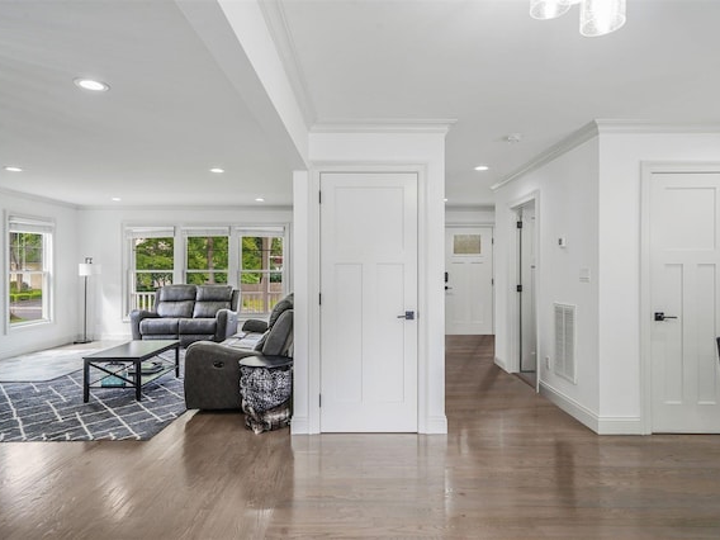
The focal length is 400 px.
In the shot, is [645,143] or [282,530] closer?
[282,530]

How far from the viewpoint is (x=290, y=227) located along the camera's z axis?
7.89m

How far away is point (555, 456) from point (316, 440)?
1.77 metres

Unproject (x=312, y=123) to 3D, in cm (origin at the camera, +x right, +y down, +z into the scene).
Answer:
(-38, -116, 321)

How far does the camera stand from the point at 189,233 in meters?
7.80

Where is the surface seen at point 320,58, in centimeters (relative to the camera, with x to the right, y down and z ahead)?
(-22, -119, 227)

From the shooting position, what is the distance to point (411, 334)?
130 inches

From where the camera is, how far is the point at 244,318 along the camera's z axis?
781 centimetres

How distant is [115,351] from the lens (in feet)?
14.3

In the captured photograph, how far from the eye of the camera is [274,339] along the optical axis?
3.62 meters

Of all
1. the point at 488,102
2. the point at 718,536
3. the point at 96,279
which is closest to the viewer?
the point at 718,536

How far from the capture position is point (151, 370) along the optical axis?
456 centimetres

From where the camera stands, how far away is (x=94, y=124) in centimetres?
333

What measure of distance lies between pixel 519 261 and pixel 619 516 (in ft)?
11.5

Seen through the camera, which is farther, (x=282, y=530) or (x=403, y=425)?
(x=403, y=425)

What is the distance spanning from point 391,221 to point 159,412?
278 centimetres

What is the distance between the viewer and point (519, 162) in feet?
14.8

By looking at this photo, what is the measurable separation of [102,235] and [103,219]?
287 mm

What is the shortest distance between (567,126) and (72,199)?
7.49 metres

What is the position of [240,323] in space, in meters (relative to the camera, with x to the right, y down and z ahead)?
(-2.29, 1.03, 7.75)

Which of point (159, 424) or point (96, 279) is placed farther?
point (96, 279)

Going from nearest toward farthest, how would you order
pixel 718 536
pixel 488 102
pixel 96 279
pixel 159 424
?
pixel 718 536, pixel 488 102, pixel 159 424, pixel 96 279

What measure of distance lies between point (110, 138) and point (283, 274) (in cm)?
442
